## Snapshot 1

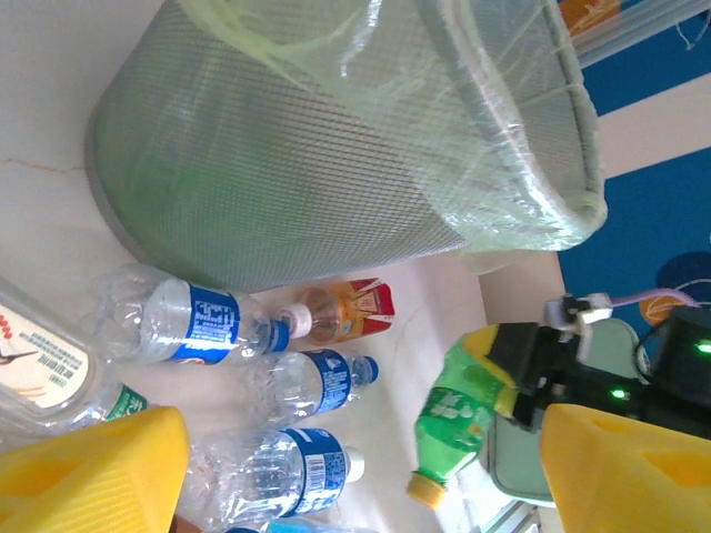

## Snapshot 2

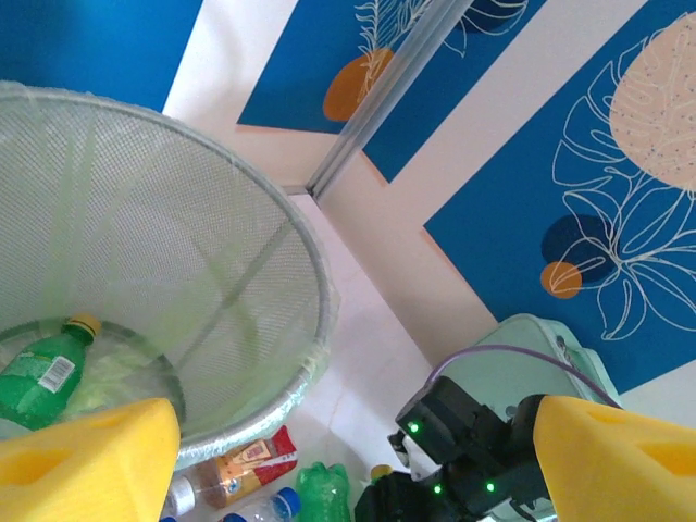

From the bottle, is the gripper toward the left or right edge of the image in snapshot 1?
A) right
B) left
A)
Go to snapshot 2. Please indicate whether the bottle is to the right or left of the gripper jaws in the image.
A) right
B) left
B)
